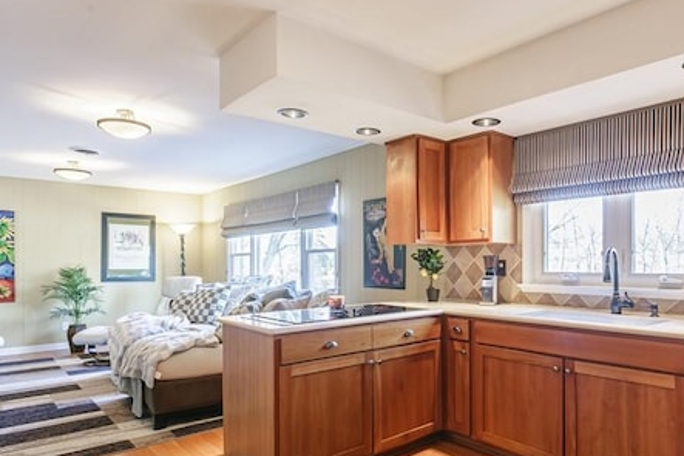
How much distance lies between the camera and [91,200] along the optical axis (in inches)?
290

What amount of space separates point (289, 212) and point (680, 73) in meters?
4.09

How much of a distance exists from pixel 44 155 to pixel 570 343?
18.4 ft

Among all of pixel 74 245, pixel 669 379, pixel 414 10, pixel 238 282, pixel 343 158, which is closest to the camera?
pixel 669 379

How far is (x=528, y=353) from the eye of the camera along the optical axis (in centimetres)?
255

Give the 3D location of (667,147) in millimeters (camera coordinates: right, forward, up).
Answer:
(1834, 2529, 454)

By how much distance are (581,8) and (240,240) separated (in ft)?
18.6

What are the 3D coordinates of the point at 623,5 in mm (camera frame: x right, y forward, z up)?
(1324, 2182, 1043)

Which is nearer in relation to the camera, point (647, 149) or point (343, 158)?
point (647, 149)

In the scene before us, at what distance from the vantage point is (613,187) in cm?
279

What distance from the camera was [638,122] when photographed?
2.70m

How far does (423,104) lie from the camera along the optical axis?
299 cm

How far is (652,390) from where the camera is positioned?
6.66 feet

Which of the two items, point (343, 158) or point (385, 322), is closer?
point (385, 322)

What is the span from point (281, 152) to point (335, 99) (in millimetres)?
2547

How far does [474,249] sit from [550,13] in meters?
1.80

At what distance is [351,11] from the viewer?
7.84 feet

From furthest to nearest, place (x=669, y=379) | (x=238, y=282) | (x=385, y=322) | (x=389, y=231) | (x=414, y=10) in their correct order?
(x=238, y=282)
(x=389, y=231)
(x=385, y=322)
(x=414, y=10)
(x=669, y=379)

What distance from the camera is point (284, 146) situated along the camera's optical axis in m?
4.92

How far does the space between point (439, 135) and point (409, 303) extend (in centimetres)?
129

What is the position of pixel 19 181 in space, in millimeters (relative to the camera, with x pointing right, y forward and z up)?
(-4230, 6917, 585)

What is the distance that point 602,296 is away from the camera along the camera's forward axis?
284cm

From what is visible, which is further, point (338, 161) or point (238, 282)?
point (238, 282)
